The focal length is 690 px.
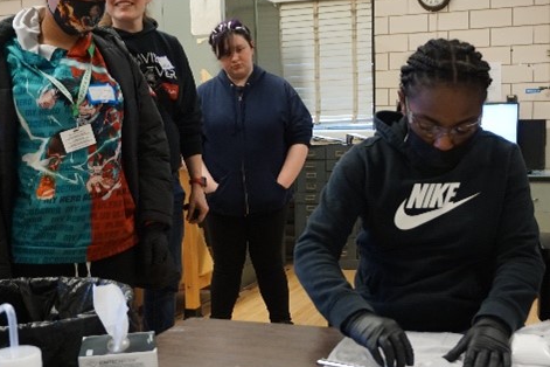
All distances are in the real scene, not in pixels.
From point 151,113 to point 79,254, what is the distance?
17.6 inches

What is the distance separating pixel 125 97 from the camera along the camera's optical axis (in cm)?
179

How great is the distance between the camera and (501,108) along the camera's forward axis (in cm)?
446

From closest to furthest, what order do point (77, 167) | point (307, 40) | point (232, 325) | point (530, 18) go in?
point (232, 325) → point (77, 167) → point (530, 18) → point (307, 40)

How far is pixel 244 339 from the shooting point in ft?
4.27

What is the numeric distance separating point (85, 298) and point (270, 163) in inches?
66.1

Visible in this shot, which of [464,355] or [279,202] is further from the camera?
[279,202]

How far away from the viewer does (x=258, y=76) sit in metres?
3.05

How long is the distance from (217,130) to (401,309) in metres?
1.75

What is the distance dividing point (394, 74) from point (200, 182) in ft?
9.89

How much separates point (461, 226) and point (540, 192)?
3091 millimetres

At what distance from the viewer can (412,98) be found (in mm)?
1434

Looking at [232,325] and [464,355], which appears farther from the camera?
[232,325]

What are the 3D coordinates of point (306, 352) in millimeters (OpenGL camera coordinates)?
(56, -300, -1218)

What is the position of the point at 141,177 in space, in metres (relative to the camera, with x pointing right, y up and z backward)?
(-0.35, 0.02, -1.86)

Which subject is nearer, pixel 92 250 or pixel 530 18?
pixel 92 250

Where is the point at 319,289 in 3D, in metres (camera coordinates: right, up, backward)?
(0.09, -0.21, -1.35)

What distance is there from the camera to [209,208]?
297 centimetres

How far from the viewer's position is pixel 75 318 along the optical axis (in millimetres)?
1182

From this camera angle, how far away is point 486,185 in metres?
1.47

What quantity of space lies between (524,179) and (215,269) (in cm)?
171

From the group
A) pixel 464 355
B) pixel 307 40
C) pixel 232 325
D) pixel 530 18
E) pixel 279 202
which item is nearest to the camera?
pixel 464 355

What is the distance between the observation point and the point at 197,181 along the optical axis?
2532 mm
